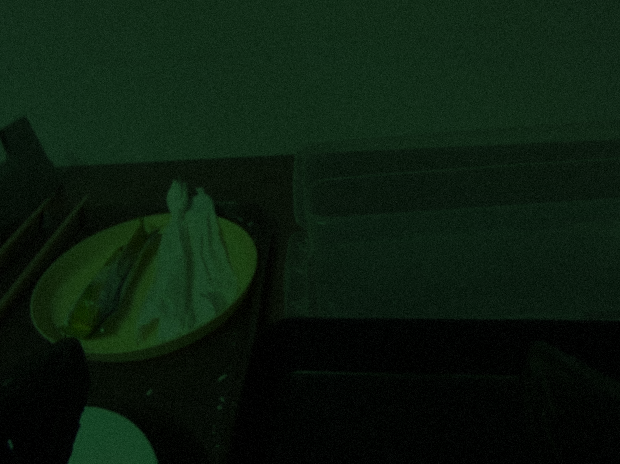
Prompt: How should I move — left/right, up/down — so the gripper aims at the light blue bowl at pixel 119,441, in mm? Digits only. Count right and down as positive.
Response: [-91, 124]

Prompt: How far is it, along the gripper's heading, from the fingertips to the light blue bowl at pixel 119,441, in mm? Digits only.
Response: 82

